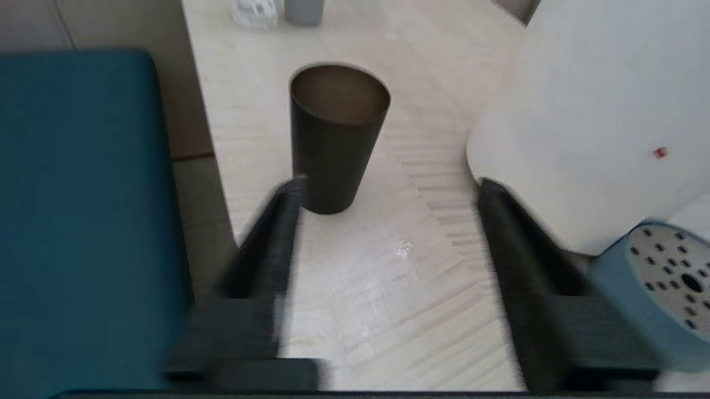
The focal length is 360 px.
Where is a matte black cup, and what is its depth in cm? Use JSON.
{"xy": [335, 136], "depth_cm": 25.9}
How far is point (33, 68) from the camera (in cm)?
84.8
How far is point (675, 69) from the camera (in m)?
0.221
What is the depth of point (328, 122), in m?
0.249
